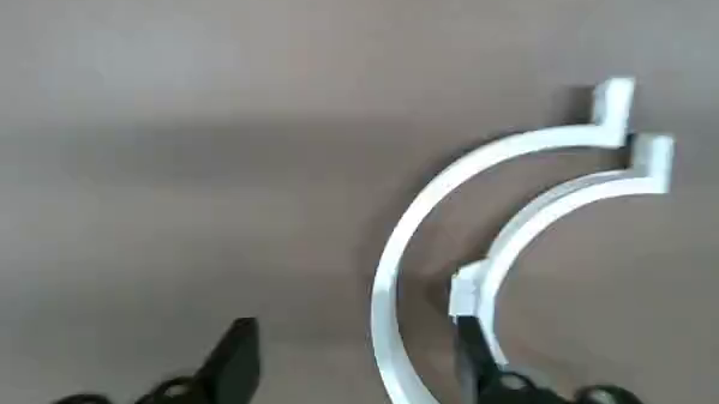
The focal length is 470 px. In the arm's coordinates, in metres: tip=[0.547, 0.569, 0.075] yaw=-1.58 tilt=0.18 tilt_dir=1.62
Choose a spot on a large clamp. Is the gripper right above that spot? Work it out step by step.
Large clamp: pixel (387, 284)
Going straight down, the gripper lands at: (381, 285)
Gap right in the image ~ 0.002 m
Gap up in the image ~ 0.000 m
Image right, in the arm's axes = (cos(yaw), sin(yaw)) = (cos(-1.58), sin(-1.58)) = (-0.009, -1.000)
Image up, in the arm's axes = (-sin(yaw), cos(yaw)) = (1.000, -0.009)
Move = gap right * image right + gap up * image up = 0.002 * (-0.009, -1.000) + 0.000 * (1.000, -0.009) = (0.000, -0.002) m
Goal = tip + move = (0.547, 0.569) + (0.000, -0.002) = (0.547, 0.567) m
Distance to move = sqrt(0.000**2 + (-0.002)**2) = 0.002 m
Lined up (within 0.02 m)? 0.002 < 0.02, so yes
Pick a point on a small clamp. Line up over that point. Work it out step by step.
Small clamp: pixel (551, 207)
Going straight down, the gripper lands at: (381, 285)
Gap right in the image ~ 0.066 m
Gap up in the image ~ 0.035 m
Image right, in the arm's axes = (cos(yaw), sin(yaw)) = (cos(-1.58), sin(-1.58)) = (-0.009, -1.000)
Image up, in the arm's axes = (-sin(yaw), cos(yaw)) = (1.000, -0.009)
Move = gap right * image right + gap up * image up = 0.066 * (-0.009, -1.000) + 0.035 * (1.000, -0.009) = (0.034, -0.066) m
Goal = tip + move = (0.547, 0.569) + (0.034, -0.066) = (0.581, 0.503) m
Distance to move = sqrt(0.034**2 + (-0.066)**2) = 0.074 m
Lined up already (within 0.02 m)? 0.074 >= 0.02, so no
